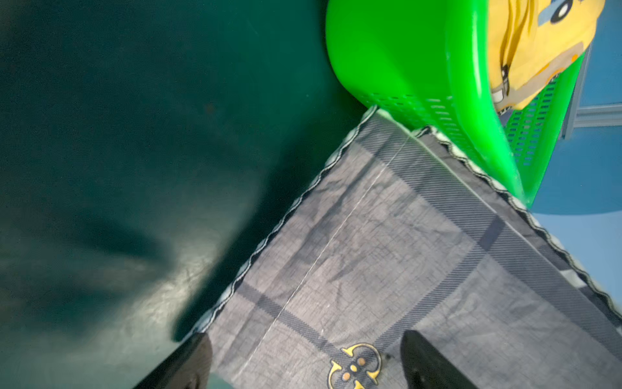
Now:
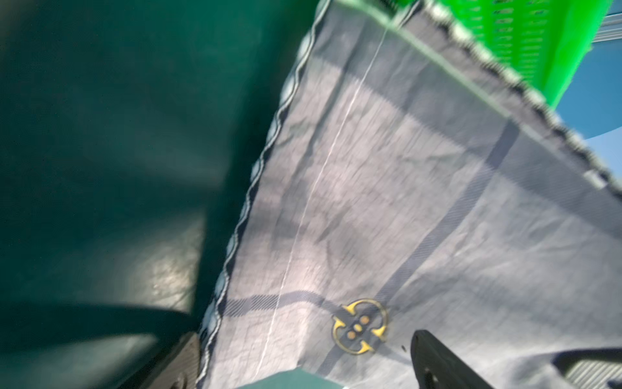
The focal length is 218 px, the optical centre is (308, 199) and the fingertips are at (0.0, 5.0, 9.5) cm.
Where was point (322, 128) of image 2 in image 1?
[352, 189]
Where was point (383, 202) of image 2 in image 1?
[393, 259]
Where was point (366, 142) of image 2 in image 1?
[385, 208]
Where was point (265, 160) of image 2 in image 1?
[303, 198]
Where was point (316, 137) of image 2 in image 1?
[346, 194]
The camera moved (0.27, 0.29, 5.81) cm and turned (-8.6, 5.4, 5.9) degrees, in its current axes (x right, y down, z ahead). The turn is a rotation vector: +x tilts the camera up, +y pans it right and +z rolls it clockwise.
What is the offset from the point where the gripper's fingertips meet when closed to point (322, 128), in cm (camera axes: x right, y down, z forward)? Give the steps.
In image 1: (352, 189)
Lens distortion: small, but non-square pixels can throw off triangulation
Depth by eye: about 9.3 cm
Right of the camera: about 0.6 cm
Down from the camera: about -2.8 cm
From the fingertips = (right, down, depth) - fingertips = (0.6, -2.8, 9.3) - (0.0, 5.0, 9.5) = (0.6, -7.8, -0.2) cm
Is that point where the fingertips would close? no
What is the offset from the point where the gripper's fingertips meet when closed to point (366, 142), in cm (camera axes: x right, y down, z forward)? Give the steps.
In image 1: (385, 208)
Lens distortion: small, but non-square pixels can throw off triangulation
Depth by eye: about 10.2 cm
Right of the camera: about 2.7 cm
Down from the camera: about -2.5 cm
From the fingertips = (right, down, depth) - fingertips = (2.7, -2.5, 10.2) - (0.0, 5.0, 9.5) = (2.7, -7.5, 0.7) cm
Is that point where the fingertips would close? no
